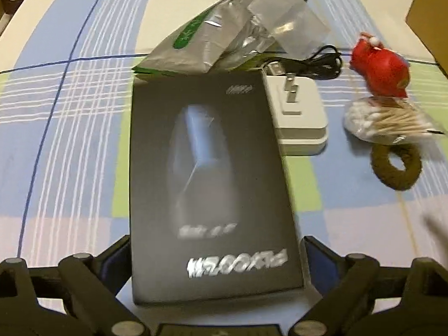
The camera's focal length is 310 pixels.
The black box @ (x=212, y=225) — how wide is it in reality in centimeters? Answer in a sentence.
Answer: The width across the black box @ (x=212, y=225) works out to 7.5 centimeters.
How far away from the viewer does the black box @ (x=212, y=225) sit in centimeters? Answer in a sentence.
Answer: In camera coordinates, the black box @ (x=212, y=225) has a depth of 13.8 centimeters.
